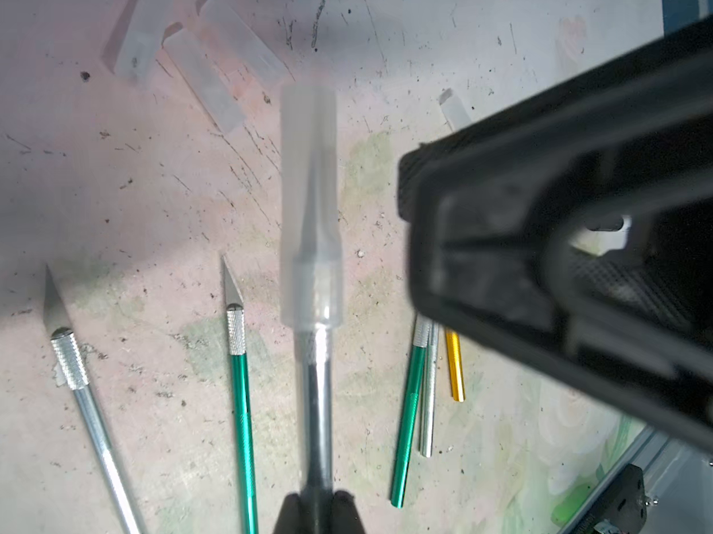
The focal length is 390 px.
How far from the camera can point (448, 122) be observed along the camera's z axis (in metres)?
0.246

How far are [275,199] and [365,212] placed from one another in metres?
0.053

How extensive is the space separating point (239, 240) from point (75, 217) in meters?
0.065

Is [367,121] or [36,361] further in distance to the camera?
[367,121]

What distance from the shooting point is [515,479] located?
12.32 inches

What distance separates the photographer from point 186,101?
15.8cm

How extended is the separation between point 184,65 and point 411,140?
127mm

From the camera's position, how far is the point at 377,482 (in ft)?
0.763

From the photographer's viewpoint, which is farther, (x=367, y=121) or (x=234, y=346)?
(x=367, y=121)

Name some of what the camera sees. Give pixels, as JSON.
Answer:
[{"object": "capped silver knife", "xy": [319, 400]}]

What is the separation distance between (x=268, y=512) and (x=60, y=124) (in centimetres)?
18.9

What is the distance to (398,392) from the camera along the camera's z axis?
0.776 feet

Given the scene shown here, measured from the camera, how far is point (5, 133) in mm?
124

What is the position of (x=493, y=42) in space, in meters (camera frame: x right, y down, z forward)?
(0.087, -0.136, 0.264)

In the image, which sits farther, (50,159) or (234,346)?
(234,346)

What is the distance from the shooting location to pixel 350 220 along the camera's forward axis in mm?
209

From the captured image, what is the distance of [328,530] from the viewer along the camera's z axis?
0.276 feet

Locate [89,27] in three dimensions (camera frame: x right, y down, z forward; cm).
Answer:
(-10.0, -8.4, 13.7)
